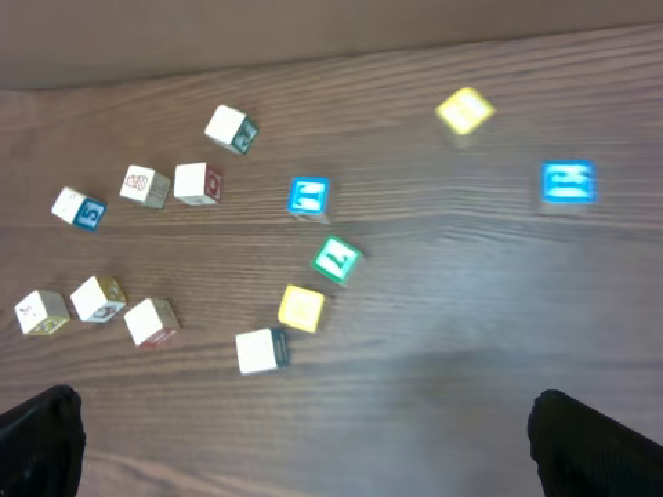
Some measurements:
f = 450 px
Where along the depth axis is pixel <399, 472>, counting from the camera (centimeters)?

33 cm

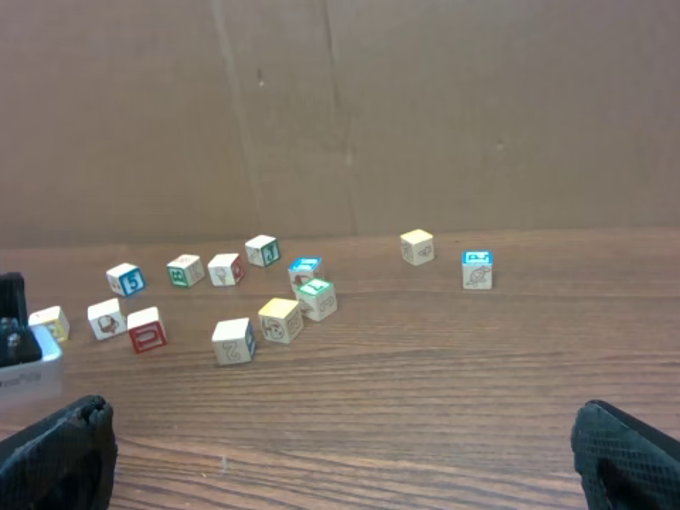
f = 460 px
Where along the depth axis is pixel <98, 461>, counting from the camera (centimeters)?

9 cm

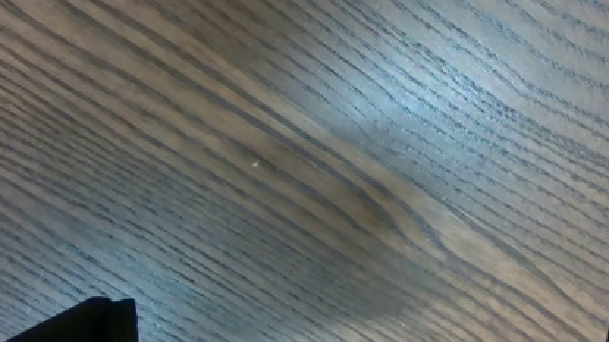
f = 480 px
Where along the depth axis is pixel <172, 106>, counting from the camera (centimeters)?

15 cm

